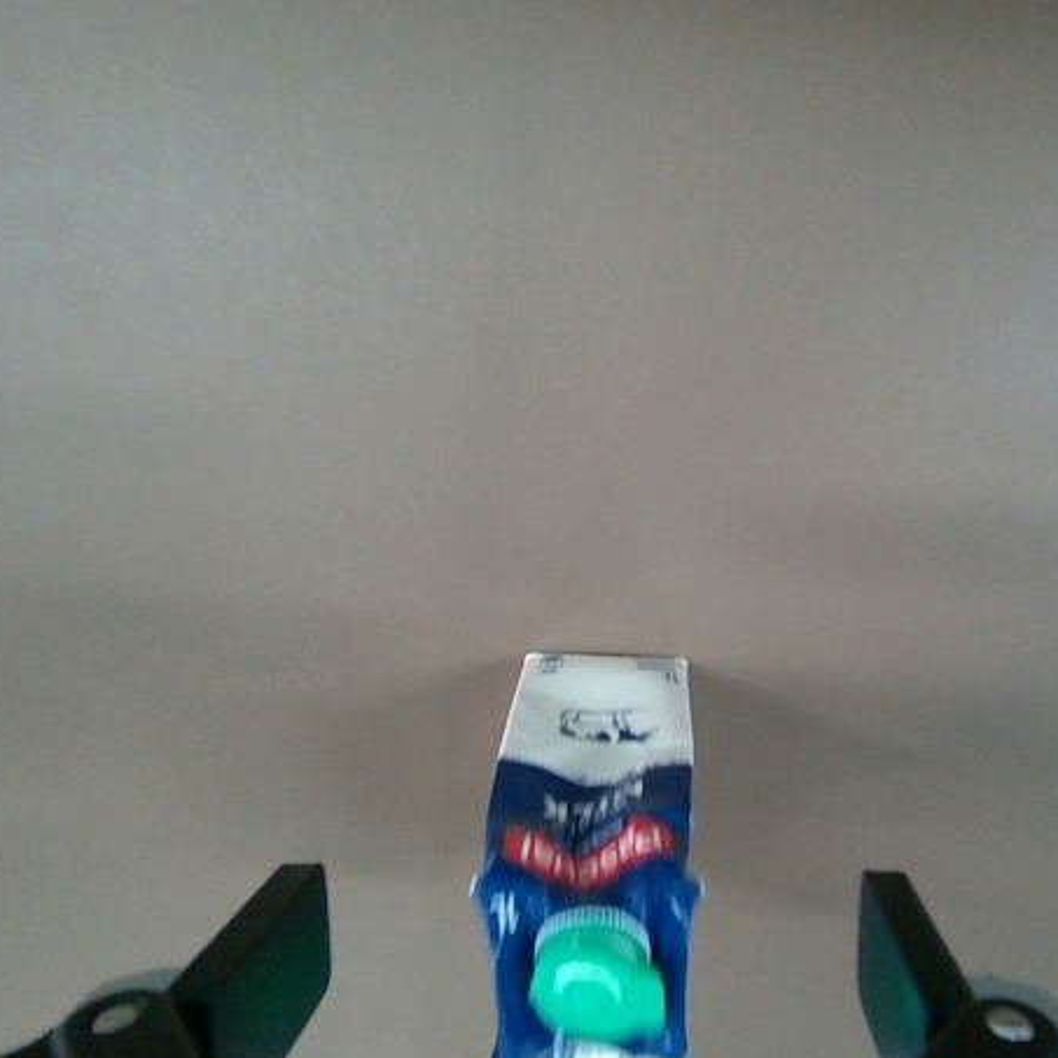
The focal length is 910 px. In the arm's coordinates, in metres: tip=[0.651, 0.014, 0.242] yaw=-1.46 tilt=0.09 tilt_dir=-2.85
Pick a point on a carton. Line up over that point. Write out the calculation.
Carton: at (587, 935)
Going straight down, the gripper lands at: (623, 584)
Offset right in the image ≈ -0.008 m
Offset up in the image ≈ -0.050 m
Image right, in the arm's axes = (cos(yaw), sin(yaw)) = (cos(-1.46), sin(-1.46)) = (0.111, -0.994)
Image up, in the arm's axes = (-sin(yaw), cos(yaw)) = (0.994, 0.111)
Move = offset right × image right + offset up × image up = -0.008 × (0.111, -0.994) + (-0.050) × (0.994, 0.111) = (-0.051, 0.002) m
New position = tip + move = (0.651, 0.014) + (-0.051, 0.002) = (0.600, 0.016) m
Length of the move = √((-0.051)² + 0.002²) = 0.051 m
Lined up before the move (within 0.02 m)? 0.051 ≥ 0.02, so no
